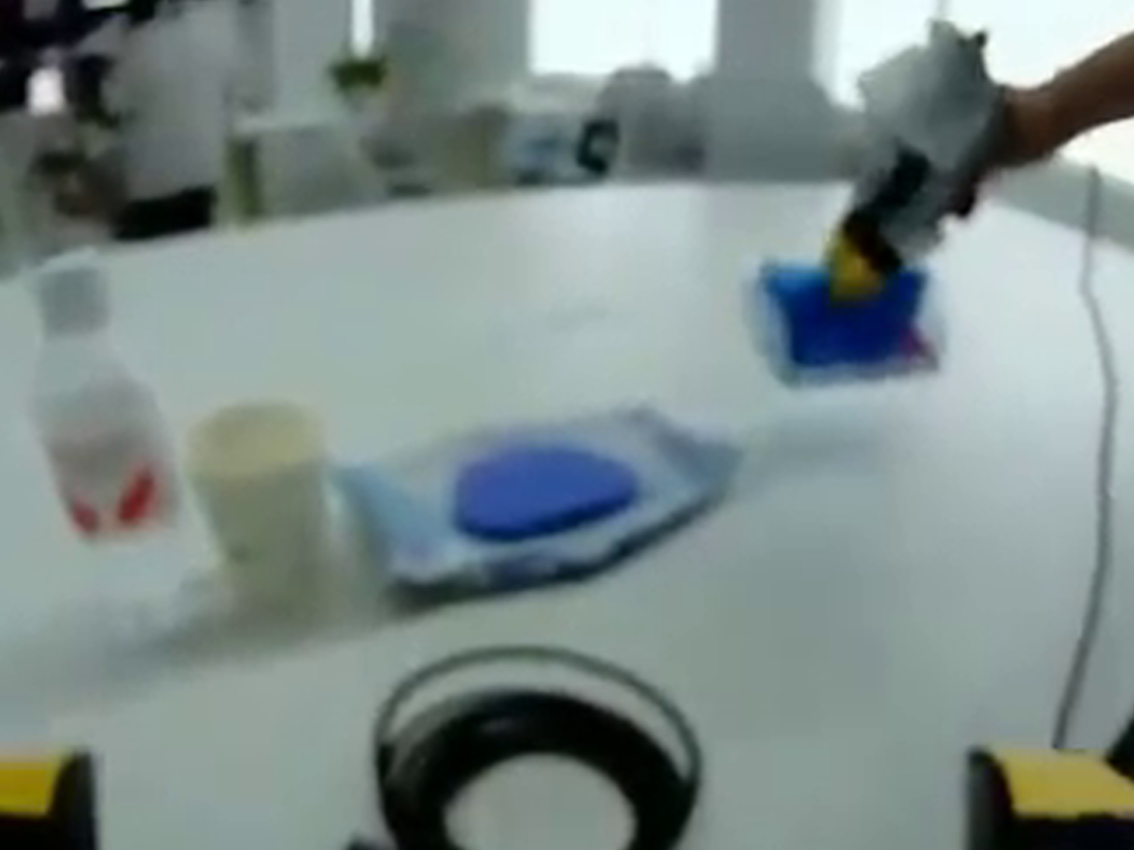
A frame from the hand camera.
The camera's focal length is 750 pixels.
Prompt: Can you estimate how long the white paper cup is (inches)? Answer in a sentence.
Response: Along its longest axis, the white paper cup measures 3.8 inches.

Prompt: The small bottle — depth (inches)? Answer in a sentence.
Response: Seen from the camera, the small bottle lies at a depth of 10.4 inches.

